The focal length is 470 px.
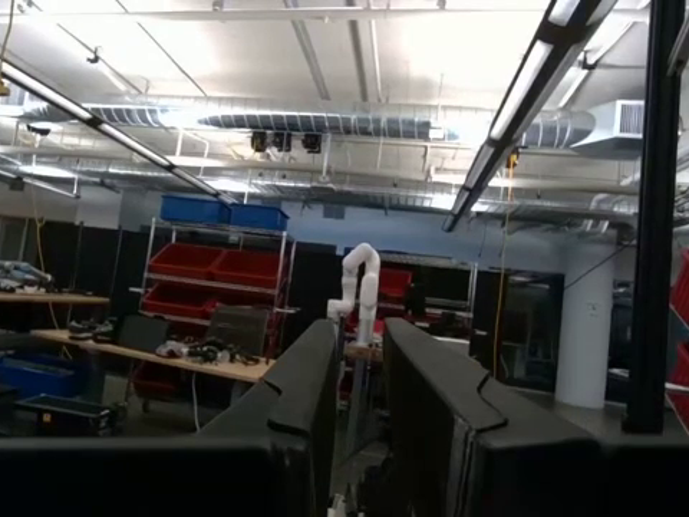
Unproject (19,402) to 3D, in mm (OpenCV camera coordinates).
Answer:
(-1674, 743, 2253)

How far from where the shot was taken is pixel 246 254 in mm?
3615

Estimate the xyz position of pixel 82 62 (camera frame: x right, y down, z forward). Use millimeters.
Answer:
(-2176, -1628, 3697)

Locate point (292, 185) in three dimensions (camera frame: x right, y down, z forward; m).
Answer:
(-0.572, -0.777, 4.970)

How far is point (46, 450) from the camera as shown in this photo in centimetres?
3.4

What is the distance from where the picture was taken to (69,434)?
85.36 inches

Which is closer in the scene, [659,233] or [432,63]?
[659,233]

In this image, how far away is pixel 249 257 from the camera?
11.831 ft

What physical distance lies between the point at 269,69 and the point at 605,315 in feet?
13.73

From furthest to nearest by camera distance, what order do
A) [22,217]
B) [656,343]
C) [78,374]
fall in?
1. [22,217]
2. [78,374]
3. [656,343]

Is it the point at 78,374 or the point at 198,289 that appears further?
the point at 198,289

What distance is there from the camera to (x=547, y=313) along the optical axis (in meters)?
5.13

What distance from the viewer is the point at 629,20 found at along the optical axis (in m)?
2.74

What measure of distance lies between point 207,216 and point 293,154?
142.9 cm

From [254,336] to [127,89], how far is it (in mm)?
2577

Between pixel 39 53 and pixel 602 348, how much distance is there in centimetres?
596.6

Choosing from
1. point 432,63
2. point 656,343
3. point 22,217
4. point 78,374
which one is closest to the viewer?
point 656,343

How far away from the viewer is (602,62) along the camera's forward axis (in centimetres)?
328.0

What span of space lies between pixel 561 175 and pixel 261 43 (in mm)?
2965

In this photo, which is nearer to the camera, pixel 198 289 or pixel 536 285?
pixel 198 289

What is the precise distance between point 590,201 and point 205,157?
12.836 ft

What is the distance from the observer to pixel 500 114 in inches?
102.59

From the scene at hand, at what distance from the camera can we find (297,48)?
3.41 meters
